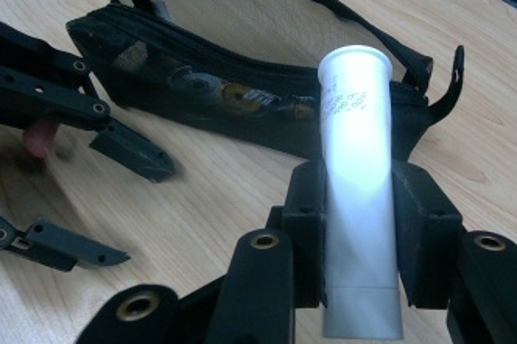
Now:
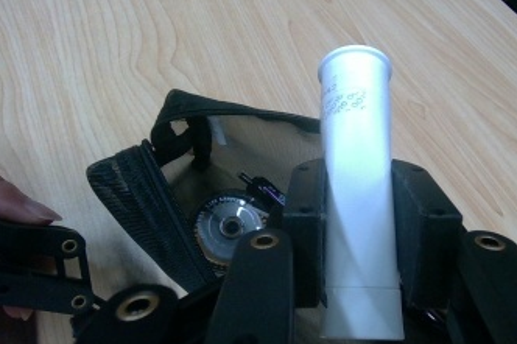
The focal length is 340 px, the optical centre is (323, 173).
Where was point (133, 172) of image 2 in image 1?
[109, 15]
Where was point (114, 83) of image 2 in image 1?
[48, 16]
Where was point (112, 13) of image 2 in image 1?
out of view
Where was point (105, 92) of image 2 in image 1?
[42, 23]
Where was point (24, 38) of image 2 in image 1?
out of view
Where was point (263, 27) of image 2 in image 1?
out of view
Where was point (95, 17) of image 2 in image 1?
out of view
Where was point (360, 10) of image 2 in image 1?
out of view
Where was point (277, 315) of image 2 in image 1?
on the gripper
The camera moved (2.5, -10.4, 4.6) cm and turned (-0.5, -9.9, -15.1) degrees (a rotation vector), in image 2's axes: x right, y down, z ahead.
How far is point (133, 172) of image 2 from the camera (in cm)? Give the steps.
Same point in image 1: (109, 15)
Lens distortion: small
With the camera's turn undone = (109, 15) rotated by (0.5, 9.9, 15.1) degrees = (226, -16)
Disparity in y = -16 - 172 = -188 px
Pixels from centre = -16 - 173 = -189 px
Depth = (focal length · move down - pixels from centre · move ahead) / disparity = (340 · (-10.4) - (-189) · 4.6) / (-188) = (-3536 - (-869.4)) / (-188) = -2666.6 / (-188) = 14.2 cm
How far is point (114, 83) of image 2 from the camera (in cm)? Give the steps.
Same point in image 1: (48, 16)
Lens distortion: small
With the camera's turn undone = (48, 16) rotated by (0.5, 9.9, 15.1) degrees = (176, -24)
Disparity in y = -24 - 83 = -107 px
Pixels from centre = -24 - 173 = -197 px
Depth = (focal length · move down - pixels from centre · move ahead) / disparity = (340 · (-10.4) - (-197) · 4.6) / (-107) = (-3536 - (-906.2)) / (-107) = -2629.8 / (-107) = 24.6 cm
